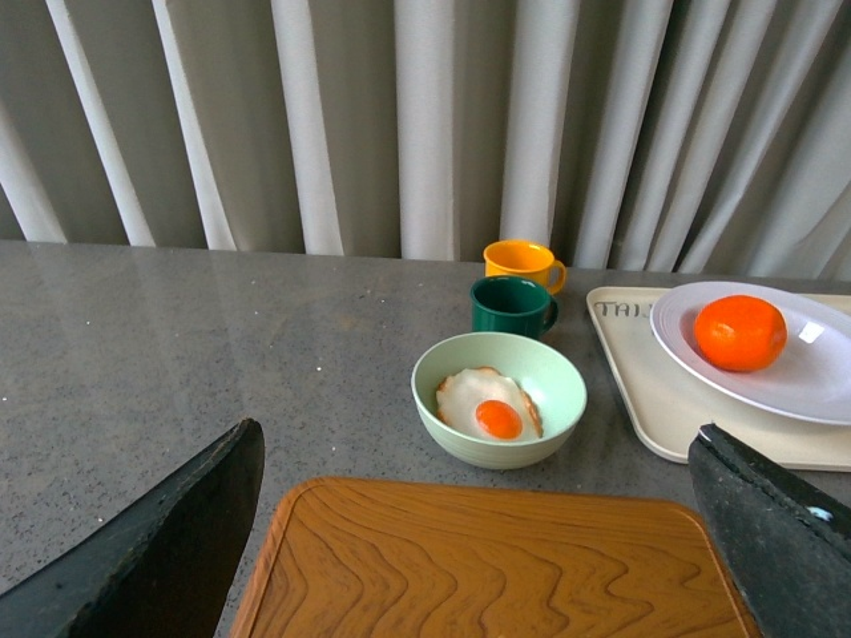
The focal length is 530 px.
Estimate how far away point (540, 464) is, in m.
0.398
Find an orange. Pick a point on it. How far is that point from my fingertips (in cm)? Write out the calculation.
Where the fingertips would meet: at (471, 438), depth ≈ 10.2 cm
Orange: at (739, 332), depth ≈ 47.1 cm
Forward = object depth − fingertip depth = 47.1 − 10.2 = 36.9 cm
Right of the fingertips ≈ 27.3 cm
Down from the fingertips ≈ -1.5 cm
Total distance = √(forward² + right² + down²) = √(36.9² + 27.3² + (-1.5)²) = 45.9 cm
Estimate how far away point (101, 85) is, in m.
0.591
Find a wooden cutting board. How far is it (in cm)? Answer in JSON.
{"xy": [491, 564], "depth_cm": 31.8}
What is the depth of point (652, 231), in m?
0.650
